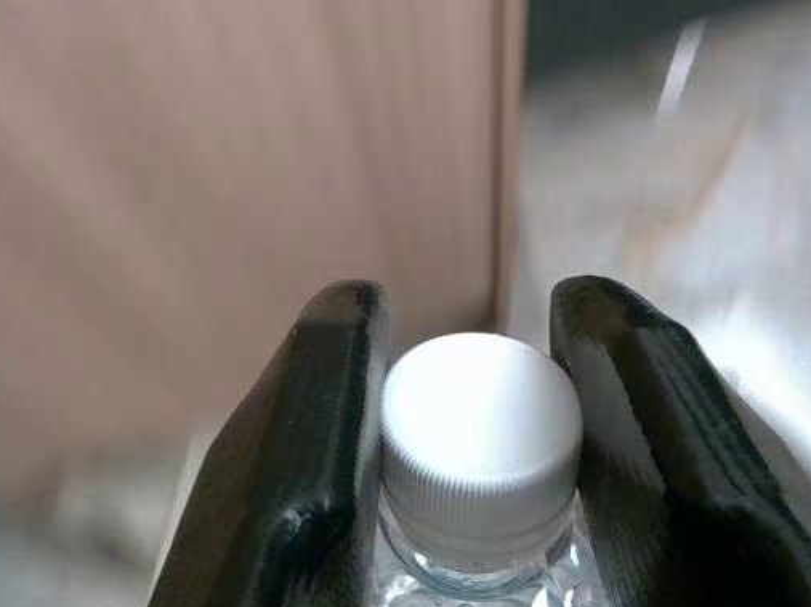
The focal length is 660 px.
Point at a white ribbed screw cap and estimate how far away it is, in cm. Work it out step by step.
Position in the image: (478, 410)
Edge pixels: (481, 333), (481, 570)
Apparent size = 570 - 333 = 237 px
Real size ≈ 3.1 cm
Distance from the camera = focal length · real size / apparent size = 660 · 3.1 / 237 = 8.6 cm
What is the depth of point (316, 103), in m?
0.40
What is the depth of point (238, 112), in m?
0.38
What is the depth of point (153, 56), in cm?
33.0
